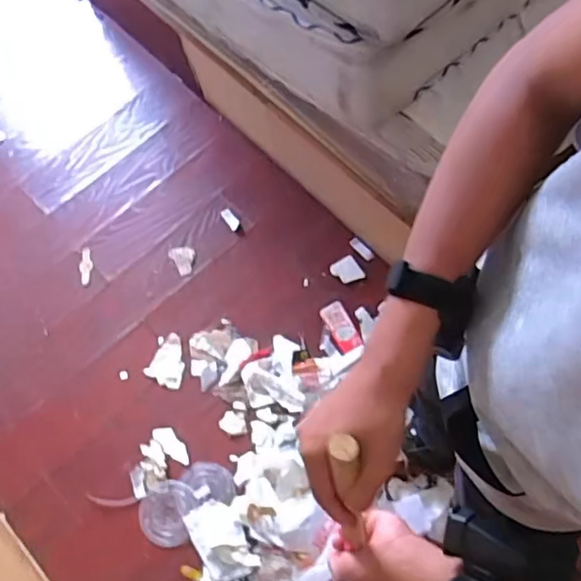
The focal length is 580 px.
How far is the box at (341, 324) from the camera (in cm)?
144.7
